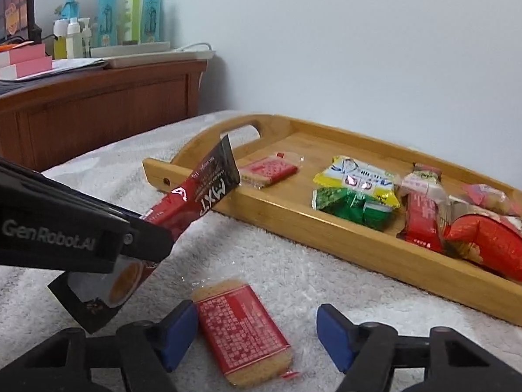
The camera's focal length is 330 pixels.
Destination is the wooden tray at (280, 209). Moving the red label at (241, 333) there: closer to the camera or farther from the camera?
farther
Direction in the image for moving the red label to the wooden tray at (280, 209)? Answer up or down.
up
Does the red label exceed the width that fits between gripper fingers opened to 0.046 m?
no
